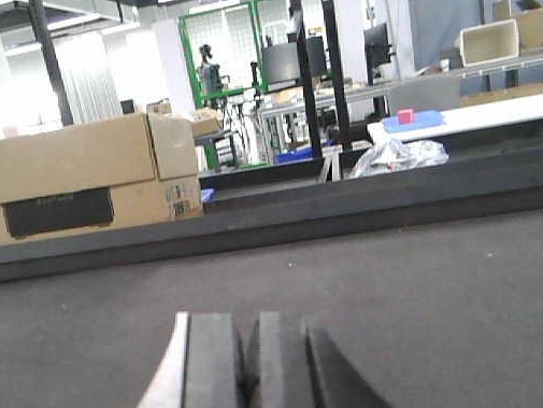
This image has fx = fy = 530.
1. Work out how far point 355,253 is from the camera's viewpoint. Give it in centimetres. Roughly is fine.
87 centimetres
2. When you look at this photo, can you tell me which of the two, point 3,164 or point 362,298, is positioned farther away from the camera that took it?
Point 3,164
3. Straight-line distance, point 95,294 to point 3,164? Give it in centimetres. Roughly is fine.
35 centimetres
